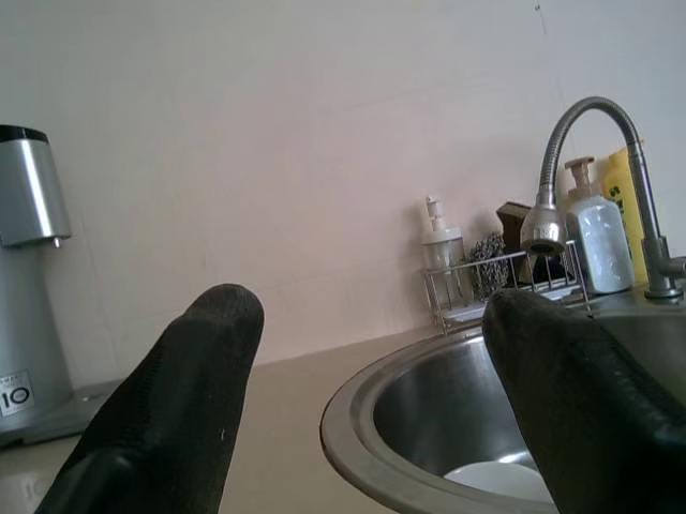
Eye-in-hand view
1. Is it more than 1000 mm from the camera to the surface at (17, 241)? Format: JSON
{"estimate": false}
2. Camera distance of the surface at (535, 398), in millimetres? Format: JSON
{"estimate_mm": 80}
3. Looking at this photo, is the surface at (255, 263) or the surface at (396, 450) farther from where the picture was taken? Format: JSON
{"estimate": "surface at (255, 263)"}
